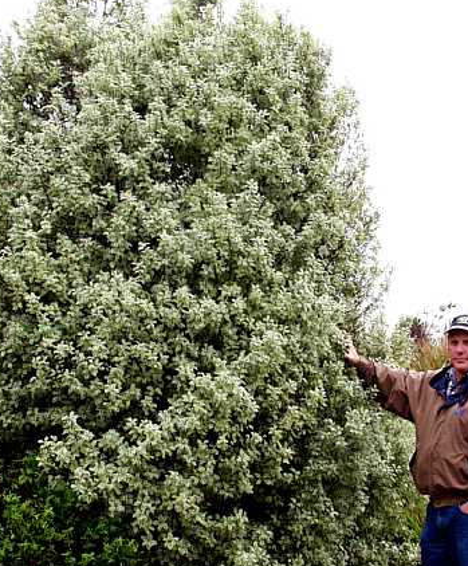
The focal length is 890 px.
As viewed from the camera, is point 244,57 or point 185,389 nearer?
point 185,389

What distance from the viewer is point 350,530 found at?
18.0 feet

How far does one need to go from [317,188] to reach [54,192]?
1.73 meters

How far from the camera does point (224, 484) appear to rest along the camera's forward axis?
16.0 ft

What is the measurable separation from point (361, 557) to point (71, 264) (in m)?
2.55

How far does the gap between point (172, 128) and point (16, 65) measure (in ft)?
5.57

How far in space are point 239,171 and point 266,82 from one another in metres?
0.77

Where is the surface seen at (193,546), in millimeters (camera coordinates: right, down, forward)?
(-224, 1473, 4896)

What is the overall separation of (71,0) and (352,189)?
2660mm

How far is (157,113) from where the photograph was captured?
5543 mm

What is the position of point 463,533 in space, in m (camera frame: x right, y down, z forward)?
(1.28, 1.40, 4.94)

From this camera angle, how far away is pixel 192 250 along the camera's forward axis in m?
5.19

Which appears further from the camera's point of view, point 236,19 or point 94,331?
point 236,19

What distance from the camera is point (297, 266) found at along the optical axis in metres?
5.78

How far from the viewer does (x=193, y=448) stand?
4.83 metres

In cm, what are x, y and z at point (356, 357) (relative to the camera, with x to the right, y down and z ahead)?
(77, 47, 557)

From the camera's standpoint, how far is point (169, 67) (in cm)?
591

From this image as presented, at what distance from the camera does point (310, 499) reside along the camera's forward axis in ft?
17.3

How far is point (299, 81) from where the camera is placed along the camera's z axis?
6.15 m

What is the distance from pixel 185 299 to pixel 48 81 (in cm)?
237
